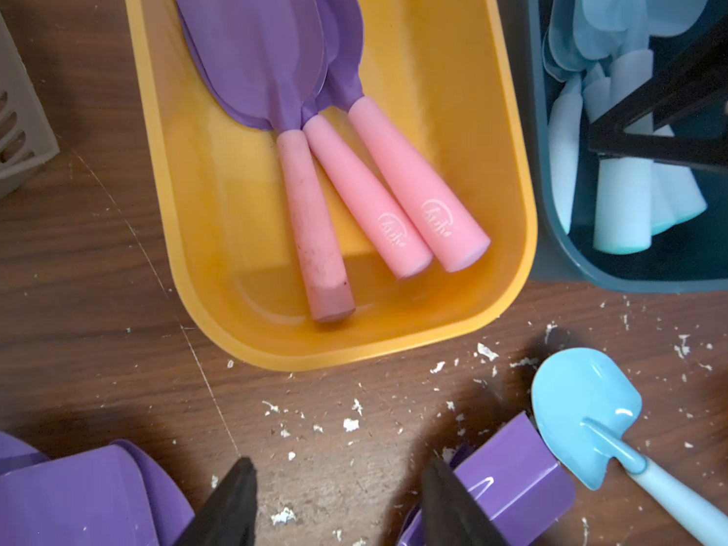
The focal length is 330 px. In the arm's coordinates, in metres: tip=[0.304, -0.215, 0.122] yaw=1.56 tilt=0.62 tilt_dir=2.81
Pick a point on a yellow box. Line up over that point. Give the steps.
Yellow box: at (435, 61)
Spot straight below the gripper: (297, 376)
Gap right in the image ≈ 0.082 m
Gap up in the image ≈ 0.183 m
Image right, in the arm's axes = (cos(yaw), sin(yaw)) = (cos(1.56), sin(1.56)) = (0.011, 1.000)
Image up, in the arm's axes = (-sin(yaw), cos(yaw)) = (-1.000, 0.011)
Move = gap right · image right + gap up · image up = 0.082 · (0.011, 1.000) + 0.183 · (-1.000, 0.011) = (-0.182, 0.084) m
New position = tip + move = (0.304, -0.215) + (-0.182, 0.084) = (0.122, -0.131) m
Distance to move = √((-0.182)² + 0.084²) = 0.200 m
Lined up before the move (within 0.02 m)? 0.200 ≥ 0.02, so no
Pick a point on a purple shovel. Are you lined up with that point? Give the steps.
Purple shovel: at (246, 4)
Spot straight below the gripper: (297, 376)
Gap right in the image ≈ -0.033 m
Gap up in the image ≈ 0.199 m
Image right, in the arm's axes = (cos(yaw), sin(yaw)) = (cos(1.56), sin(1.56)) = (0.011, 1.000)
Image up, in the arm's axes = (-sin(yaw), cos(yaw)) = (-1.000, 0.011)
Move = gap right · image right + gap up · image up = -0.033 · (0.011, 1.000) + 0.199 · (-1.000, 0.011) = (-0.199, -0.031) m
New position = tip + move = (0.304, -0.215) + (-0.199, -0.031) = (0.105, -0.246) m
Distance to move = √((-0.199)² + (-0.031)²) = 0.201 m
Lined up (within 0.02 m)? 0.201 ≥ 0.02, so no
